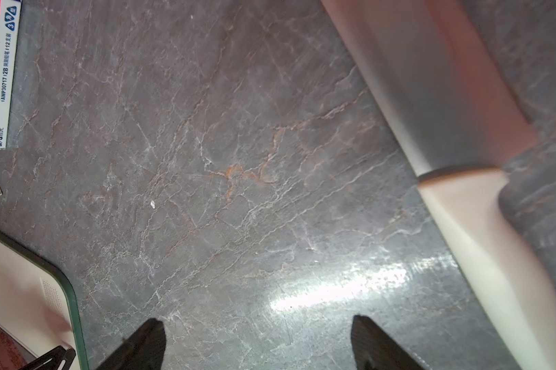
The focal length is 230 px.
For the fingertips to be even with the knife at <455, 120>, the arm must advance 0.06 meters.
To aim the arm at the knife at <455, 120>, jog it 0.10 meters right and 0.07 meters up.
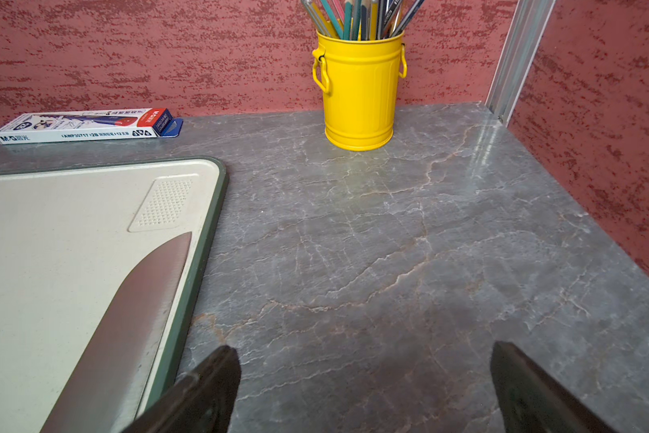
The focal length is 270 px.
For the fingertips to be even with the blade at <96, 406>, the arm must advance 0.03 meters.
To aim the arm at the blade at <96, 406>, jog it 0.16 meters left and 0.08 meters down.
